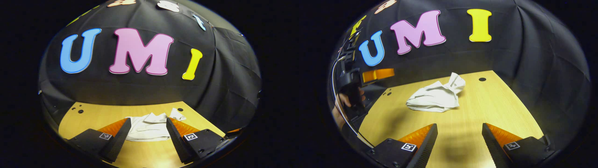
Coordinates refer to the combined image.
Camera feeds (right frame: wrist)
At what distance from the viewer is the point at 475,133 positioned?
27.6 cm

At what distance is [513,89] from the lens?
0.664 m

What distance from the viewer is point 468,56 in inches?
24.59

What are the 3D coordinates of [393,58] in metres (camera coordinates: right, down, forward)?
(-0.450, -0.235, 0.585)

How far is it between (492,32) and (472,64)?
34.1 cm

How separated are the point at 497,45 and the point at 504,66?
21.9 centimetres

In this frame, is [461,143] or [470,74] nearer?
[461,143]

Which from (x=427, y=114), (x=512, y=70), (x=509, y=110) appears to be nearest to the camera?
(x=509, y=110)

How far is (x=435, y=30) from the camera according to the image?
1.566ft

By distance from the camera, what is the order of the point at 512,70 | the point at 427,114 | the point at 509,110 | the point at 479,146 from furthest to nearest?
the point at 512,70
the point at 427,114
the point at 509,110
the point at 479,146

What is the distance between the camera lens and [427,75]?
0.740 meters

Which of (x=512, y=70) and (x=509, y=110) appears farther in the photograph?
(x=512, y=70)

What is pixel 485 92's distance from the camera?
48.4 centimetres

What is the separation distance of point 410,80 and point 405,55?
0.281m

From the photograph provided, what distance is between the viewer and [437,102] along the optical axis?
1.453ft

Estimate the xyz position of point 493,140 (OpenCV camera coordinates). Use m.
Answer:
(0.053, 0.080, 0.078)

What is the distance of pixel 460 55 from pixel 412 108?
0.522 m

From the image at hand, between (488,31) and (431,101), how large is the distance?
2.094 ft

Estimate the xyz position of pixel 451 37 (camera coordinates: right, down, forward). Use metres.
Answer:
(0.012, -0.356, 0.520)

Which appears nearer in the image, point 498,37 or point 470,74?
point 498,37

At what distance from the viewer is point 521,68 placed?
0.531 metres

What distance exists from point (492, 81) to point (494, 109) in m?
0.269

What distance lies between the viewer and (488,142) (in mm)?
92
